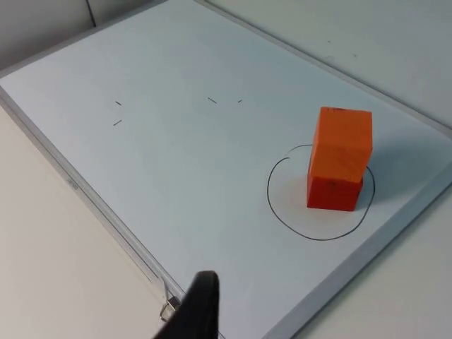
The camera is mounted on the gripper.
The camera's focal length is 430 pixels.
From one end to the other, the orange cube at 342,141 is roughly 113 millimeters.
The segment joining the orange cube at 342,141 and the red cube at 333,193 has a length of 70 millimeters.
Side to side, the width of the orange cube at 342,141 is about 53 millimeters.
